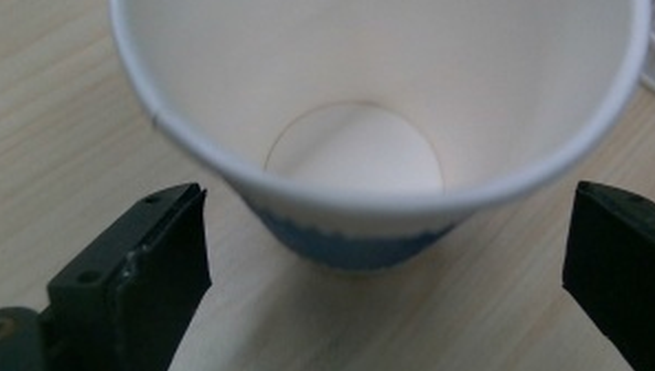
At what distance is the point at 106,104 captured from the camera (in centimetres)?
16.7

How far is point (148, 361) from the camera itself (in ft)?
0.25

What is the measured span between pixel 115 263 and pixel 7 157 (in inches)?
4.65

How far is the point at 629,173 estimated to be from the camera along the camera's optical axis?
15.8 cm

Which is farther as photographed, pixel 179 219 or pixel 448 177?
pixel 448 177

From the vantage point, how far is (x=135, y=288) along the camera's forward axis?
0.230ft

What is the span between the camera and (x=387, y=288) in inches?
5.68

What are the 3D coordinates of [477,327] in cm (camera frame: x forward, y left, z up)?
(14.0, -4.4, -4.2)

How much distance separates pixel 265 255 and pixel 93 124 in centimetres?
7.5

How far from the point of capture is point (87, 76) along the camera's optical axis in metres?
0.17

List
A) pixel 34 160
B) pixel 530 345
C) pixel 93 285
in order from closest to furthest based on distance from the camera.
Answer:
pixel 93 285 < pixel 530 345 < pixel 34 160

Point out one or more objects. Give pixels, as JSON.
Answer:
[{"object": "cup", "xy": [369, 47]}]

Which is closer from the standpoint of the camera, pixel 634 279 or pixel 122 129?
pixel 634 279

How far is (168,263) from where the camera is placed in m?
0.08

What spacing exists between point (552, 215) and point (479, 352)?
5.0 centimetres

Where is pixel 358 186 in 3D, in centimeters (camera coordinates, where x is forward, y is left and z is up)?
(15.3, -1.0, 0.0)

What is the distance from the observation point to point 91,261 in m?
0.07

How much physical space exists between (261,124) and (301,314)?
58 mm
